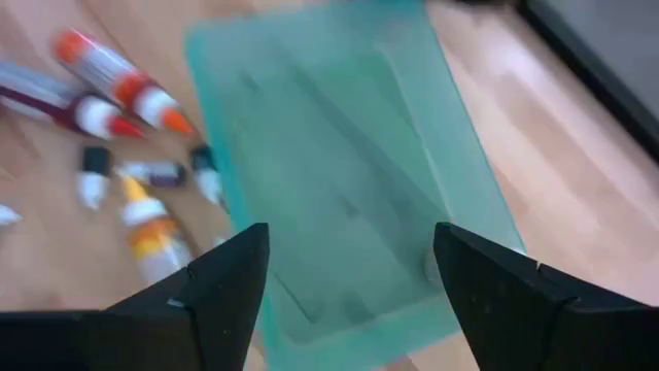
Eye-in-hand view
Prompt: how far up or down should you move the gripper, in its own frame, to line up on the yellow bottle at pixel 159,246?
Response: The TCP, moving up or down in the gripper's own frame to center on the yellow bottle at pixel 159,246, needs to go 6.7 cm down.

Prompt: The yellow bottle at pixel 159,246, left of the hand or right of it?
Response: It's left for the yellow bottle at pixel 159,246.

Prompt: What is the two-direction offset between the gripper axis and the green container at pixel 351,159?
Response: Move the gripper 1.0 cm to the right and 2.8 cm down.

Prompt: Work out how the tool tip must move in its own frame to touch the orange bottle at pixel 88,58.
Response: Using the gripper's own axes, the move from the fingertips to the orange bottle at pixel 88,58 is 19.6 cm to the left, 5.7 cm up and 17.7 cm forward.

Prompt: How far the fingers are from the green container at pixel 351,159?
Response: 19.4 cm, roughly.

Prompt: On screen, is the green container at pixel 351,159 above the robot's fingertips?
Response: Yes.

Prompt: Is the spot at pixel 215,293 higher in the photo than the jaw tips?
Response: No.

